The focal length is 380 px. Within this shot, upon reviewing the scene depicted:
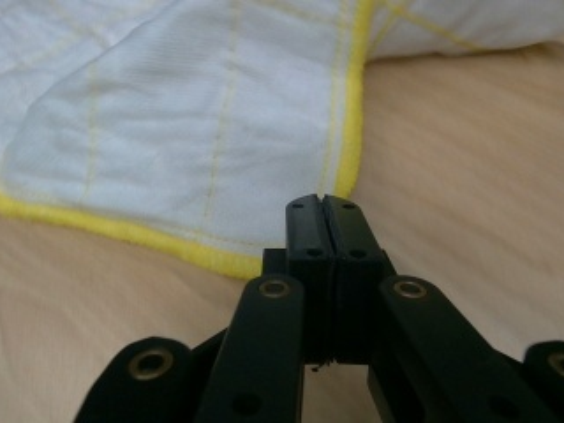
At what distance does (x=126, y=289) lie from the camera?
0.134 metres

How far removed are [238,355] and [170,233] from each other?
83mm

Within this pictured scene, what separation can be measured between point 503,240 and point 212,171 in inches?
4.35

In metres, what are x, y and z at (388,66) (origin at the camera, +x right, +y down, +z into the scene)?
(0.051, -0.069, 0.181)

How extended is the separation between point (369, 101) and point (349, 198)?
0.054m

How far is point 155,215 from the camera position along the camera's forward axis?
0.133m

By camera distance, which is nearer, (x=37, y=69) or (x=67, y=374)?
(x=67, y=374)

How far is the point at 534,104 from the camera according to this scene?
16.9 centimetres

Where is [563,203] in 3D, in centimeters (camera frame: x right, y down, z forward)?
(10.9, -0.3, 14.7)

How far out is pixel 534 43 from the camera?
17.9cm

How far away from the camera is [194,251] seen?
128mm

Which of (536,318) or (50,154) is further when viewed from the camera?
(50,154)

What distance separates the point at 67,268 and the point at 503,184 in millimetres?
169

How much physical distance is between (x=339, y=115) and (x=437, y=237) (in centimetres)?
6.2

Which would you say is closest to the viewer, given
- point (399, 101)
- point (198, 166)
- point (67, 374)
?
point (67, 374)

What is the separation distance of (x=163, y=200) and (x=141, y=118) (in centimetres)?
4.5

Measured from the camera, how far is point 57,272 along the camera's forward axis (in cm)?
13.8

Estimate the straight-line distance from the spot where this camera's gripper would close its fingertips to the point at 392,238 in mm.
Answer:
43

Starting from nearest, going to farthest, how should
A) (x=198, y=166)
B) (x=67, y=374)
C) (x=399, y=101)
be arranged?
1. (x=67, y=374)
2. (x=198, y=166)
3. (x=399, y=101)

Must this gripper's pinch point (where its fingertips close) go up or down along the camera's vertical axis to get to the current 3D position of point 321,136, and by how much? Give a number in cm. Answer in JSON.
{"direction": "up", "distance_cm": 3.6}

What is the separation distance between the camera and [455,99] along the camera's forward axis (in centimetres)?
17.1

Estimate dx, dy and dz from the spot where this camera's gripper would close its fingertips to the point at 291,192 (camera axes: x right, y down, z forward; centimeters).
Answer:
(-0.5, -1.3, 2.6)

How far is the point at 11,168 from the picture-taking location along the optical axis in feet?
0.515

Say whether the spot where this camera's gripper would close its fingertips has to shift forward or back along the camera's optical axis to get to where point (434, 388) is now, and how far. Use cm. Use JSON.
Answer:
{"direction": "back", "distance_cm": 6.0}

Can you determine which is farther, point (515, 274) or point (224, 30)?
point (224, 30)

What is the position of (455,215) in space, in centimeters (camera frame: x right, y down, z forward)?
(6.6, 0.2, 14.5)

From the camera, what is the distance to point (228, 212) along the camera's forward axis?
0.131 m
